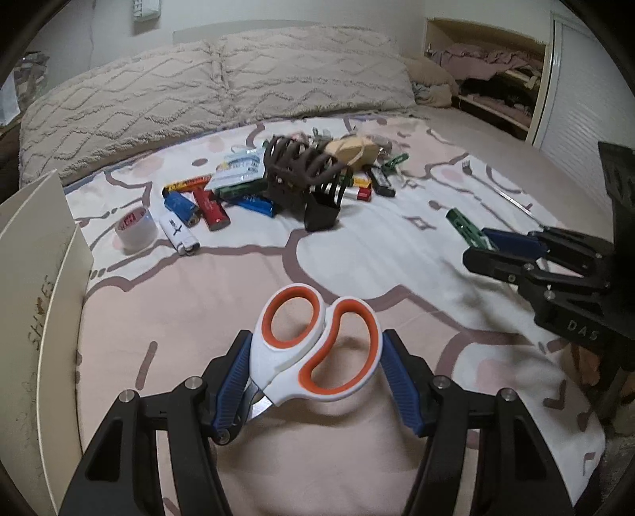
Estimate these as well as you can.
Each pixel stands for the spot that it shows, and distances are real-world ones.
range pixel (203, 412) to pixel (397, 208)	24 cm
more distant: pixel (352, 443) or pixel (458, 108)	pixel (458, 108)
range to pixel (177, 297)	16 cm
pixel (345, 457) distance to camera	10 cm
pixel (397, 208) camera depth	24 cm
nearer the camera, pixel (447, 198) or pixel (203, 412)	pixel (203, 412)
